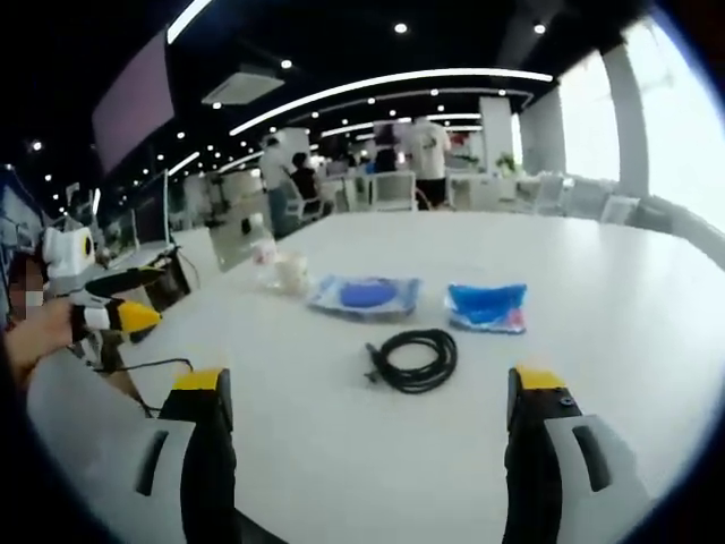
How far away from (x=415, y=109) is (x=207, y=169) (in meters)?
5.067

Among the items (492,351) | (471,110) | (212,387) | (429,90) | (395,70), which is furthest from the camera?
(471,110)

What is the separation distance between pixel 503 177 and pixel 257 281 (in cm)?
317.4

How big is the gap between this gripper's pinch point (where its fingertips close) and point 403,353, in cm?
19.6

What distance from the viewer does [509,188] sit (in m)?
2.705

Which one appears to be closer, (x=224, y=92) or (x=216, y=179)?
(x=224, y=92)

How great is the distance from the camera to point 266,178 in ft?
10.882

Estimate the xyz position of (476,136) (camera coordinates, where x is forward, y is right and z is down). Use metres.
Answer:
(4.638, 2.554, -3.072)

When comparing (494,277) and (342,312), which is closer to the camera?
(342,312)

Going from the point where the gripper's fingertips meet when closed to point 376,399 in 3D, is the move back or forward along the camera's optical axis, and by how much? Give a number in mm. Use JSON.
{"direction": "forward", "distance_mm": 118}

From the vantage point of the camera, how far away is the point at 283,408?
239 millimetres

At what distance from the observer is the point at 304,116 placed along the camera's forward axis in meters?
4.746

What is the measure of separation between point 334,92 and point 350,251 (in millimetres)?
4255

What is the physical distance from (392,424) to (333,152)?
3.756 meters

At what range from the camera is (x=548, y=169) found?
134.53 inches

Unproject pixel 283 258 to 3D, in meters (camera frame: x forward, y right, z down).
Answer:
(0.507, -0.184, -0.018)

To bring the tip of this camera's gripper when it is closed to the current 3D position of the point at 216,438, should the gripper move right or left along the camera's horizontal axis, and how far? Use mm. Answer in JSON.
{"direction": "left", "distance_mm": 63}

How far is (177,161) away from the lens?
3.803 metres

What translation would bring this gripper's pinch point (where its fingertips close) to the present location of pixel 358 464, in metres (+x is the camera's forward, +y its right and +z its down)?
(0.044, -0.020, 0.131)

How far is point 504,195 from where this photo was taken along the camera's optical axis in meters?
2.748

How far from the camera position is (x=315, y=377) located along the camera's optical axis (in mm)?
285

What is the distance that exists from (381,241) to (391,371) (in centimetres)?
52.4

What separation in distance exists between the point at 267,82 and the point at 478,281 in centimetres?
361.7

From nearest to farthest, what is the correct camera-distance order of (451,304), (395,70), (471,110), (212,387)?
1. (212,387)
2. (451,304)
3. (395,70)
4. (471,110)

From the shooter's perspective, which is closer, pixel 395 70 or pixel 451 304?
pixel 451 304

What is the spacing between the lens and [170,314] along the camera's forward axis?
463mm

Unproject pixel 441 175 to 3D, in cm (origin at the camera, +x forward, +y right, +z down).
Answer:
(246.5, 82.2, -103.0)
